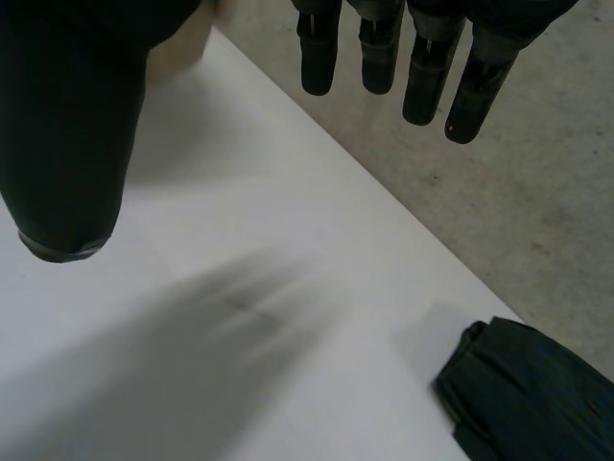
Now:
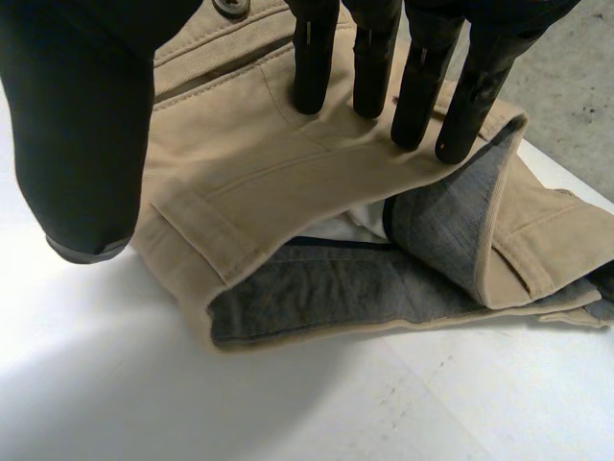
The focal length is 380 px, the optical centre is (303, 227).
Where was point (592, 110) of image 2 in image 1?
[435, 177]
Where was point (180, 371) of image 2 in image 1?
[78, 351]
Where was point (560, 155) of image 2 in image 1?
[414, 208]
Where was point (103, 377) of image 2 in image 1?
[24, 353]
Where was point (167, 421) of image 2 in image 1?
[66, 379]
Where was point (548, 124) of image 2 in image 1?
[407, 183]
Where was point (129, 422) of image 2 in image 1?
[41, 379]
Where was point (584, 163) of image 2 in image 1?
[430, 217]
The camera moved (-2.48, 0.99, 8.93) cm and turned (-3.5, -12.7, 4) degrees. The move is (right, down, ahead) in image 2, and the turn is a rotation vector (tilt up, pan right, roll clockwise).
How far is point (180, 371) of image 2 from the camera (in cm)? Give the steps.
Same point in image 1: (78, 351)
Lens distortion: small
Corrected for the turn = (78, 351) rotated by (3.5, 12.7, -4) degrees = (190, 326)
Shift in y = 326 - 371 = -45 px
Pixels from centre = 326 - 227 = 99 px
Depth = (focal length · move down - pixels from centre · move ahead) / shift = (380 · 0.99 - 99 · 8.93) / (-45) = (376.2 - 884.07) / (-45) = -507.87 / (-45) = 11.3 cm
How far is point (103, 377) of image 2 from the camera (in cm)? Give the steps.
Same point in image 1: (24, 353)
Lens distortion: small
Corrected for the turn = (24, 353) rotated by (3.5, 12.7, -4) degrees = (148, 328)
Shift in y = 328 - 377 = -49 px
Pixels from centre = 328 - 227 = 101 px
Depth = (focal length · move down - pixels from centre · move ahead) / shift = (380 · 0.99 - 101 · 8.93) / (-49) = (376.2 - 901.93) / (-49) = -525.73 / (-49) = 10.7 cm
